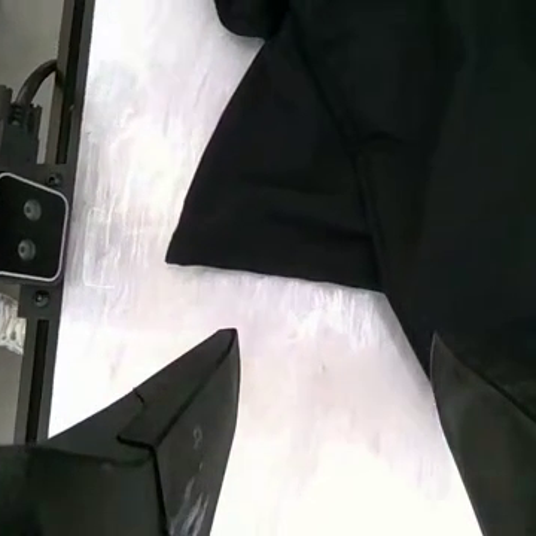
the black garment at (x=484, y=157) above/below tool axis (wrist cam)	2.8 cm up
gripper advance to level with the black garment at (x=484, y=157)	11.8 cm
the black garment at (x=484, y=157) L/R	right
